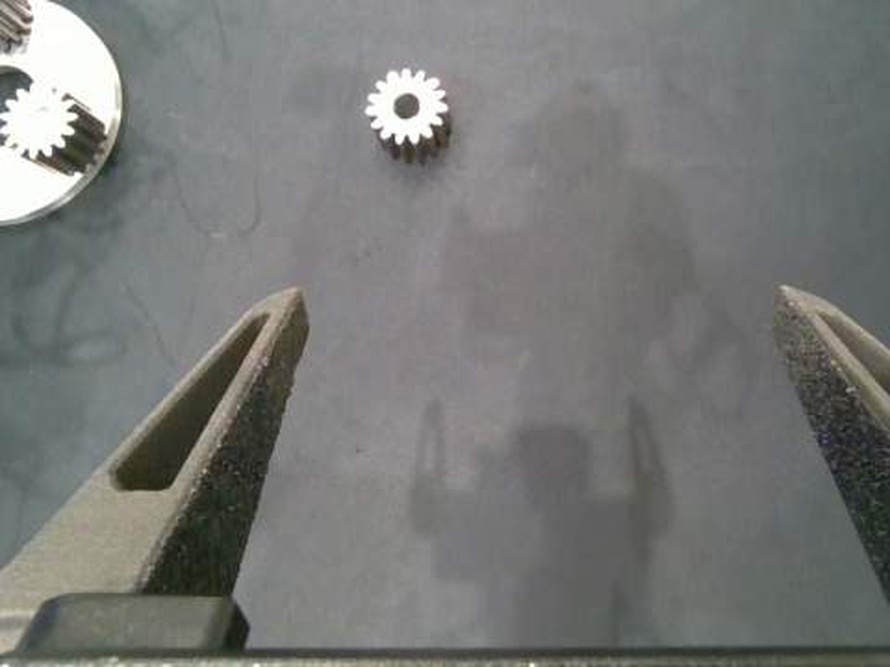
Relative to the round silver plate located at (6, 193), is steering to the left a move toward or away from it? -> Toward.
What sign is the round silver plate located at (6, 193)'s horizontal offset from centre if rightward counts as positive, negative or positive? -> Negative.
